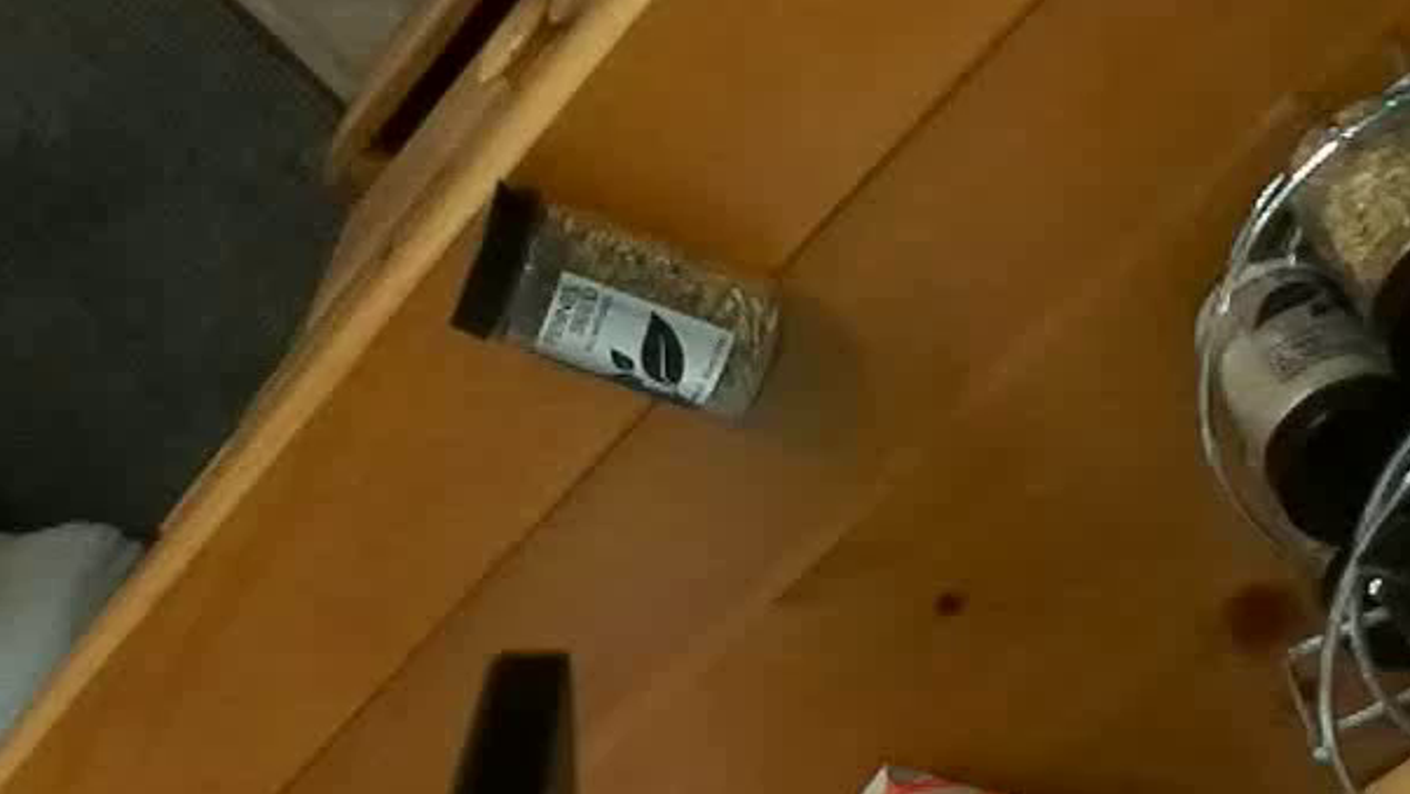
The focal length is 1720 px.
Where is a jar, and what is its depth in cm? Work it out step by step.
Position in the image: (586, 293)
Endpoints: (478, 254), (772, 358)
Apparent span = √((772 − 478)² + (358 − 254)²) = 312 px
Actual span ≈ 8.7 cm
Depth = focal length × actual span ÷ apparent span = 1720 × 8.7 ÷ 312 = 48.0 cm
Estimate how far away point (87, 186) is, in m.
1.464
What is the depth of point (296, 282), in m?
1.501
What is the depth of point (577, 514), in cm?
57.1
